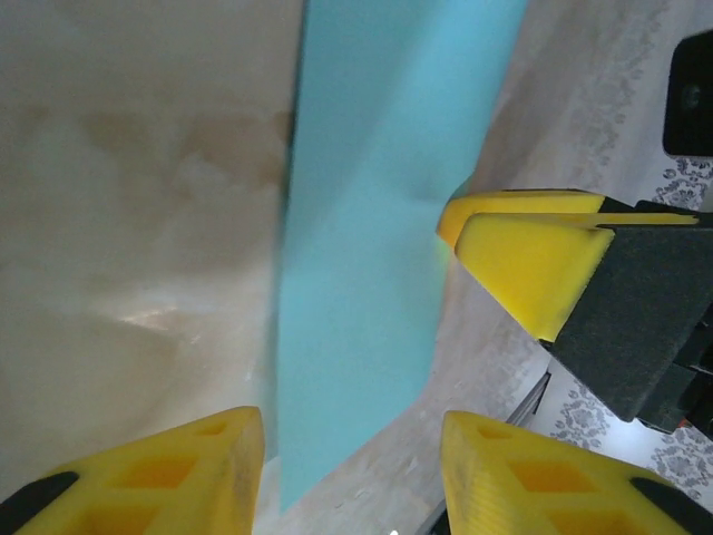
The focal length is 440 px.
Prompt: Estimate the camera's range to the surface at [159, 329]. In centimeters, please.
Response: 8.6 centimeters.

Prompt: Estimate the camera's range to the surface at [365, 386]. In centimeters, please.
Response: 16.9 centimeters.

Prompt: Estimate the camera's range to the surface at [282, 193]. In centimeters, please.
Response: 9.8 centimeters.

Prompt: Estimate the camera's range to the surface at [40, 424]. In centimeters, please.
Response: 7.3 centimeters.

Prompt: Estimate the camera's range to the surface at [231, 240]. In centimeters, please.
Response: 9.2 centimeters.

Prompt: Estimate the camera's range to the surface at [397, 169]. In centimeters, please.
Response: 13.1 centimeters.

